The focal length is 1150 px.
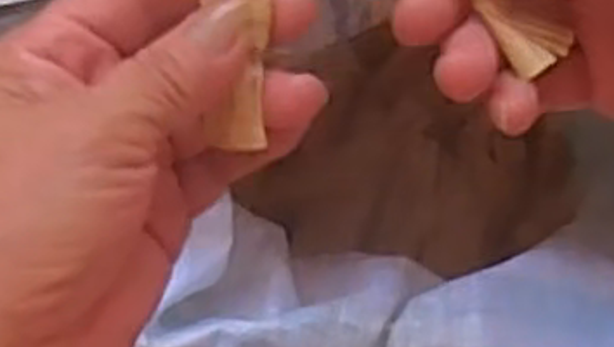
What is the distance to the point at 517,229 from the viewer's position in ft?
2.098

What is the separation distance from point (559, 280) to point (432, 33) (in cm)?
21.7

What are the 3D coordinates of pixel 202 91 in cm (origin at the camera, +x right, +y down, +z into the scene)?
(-2.7, -2.1, 29.7)

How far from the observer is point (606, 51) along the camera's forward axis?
0.984ft

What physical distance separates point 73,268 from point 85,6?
0.251 ft

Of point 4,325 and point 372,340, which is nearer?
point 4,325

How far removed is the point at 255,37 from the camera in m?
0.305

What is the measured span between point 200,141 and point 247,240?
0.521 ft

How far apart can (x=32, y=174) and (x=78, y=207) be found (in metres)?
0.014

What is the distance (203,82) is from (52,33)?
0.137 feet

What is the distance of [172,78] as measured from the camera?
292 mm

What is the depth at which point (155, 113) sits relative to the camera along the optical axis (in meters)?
0.284

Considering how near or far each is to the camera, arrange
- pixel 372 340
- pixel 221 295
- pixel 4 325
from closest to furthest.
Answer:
1. pixel 4 325
2. pixel 372 340
3. pixel 221 295

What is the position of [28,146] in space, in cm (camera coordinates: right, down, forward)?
(-6.5, -0.6, 27.5)

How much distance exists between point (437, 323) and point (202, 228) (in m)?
0.098

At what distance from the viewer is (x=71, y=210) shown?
26.7cm

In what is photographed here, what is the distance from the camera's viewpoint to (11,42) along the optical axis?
0.996 ft

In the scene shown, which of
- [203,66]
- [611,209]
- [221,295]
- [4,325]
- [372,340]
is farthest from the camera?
[611,209]

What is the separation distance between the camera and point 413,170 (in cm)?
64.9

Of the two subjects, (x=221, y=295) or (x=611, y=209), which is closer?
(x=221, y=295)

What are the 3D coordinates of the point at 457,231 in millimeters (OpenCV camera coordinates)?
(84, 32, 640)

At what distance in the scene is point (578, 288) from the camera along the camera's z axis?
482 millimetres
